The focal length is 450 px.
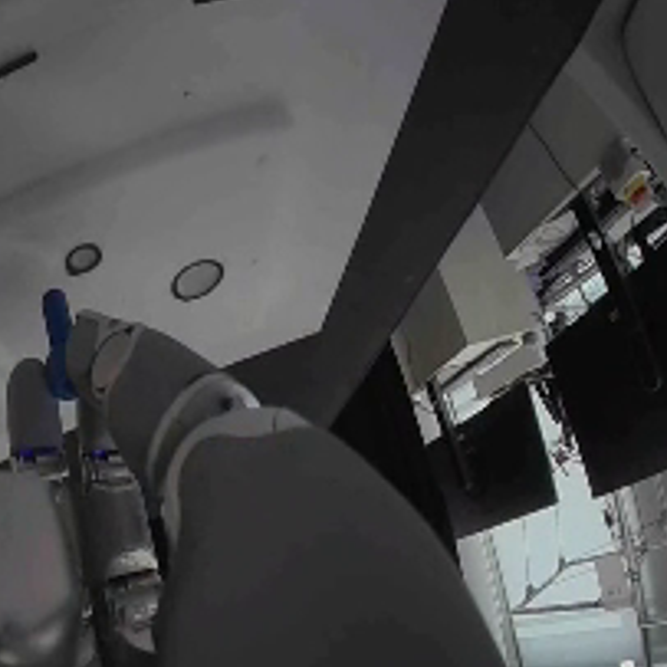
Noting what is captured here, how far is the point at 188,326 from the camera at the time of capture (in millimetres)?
206

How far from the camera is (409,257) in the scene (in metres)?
0.28

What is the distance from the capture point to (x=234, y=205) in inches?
6.09

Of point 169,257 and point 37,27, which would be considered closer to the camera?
point 37,27

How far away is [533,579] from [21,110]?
4.39 m

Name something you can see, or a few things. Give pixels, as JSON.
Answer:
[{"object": "thin blue peg", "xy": [57, 336]}]

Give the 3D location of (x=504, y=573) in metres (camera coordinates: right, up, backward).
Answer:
(1.670, -1.633, -3.805)

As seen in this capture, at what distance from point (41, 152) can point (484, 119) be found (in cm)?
17.7

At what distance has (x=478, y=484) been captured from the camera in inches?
66.03

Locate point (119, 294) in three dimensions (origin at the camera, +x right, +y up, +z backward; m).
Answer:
(-0.079, 0.015, -0.158)

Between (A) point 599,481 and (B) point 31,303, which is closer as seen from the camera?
(B) point 31,303

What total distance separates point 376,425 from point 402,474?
0.547ft

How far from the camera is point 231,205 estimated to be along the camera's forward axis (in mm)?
154

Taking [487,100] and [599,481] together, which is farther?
[599,481]

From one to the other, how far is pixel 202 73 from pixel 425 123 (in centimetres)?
10.0

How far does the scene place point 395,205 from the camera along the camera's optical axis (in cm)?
22.6

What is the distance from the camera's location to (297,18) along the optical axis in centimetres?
11.6

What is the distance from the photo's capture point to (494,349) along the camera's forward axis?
175.6 centimetres
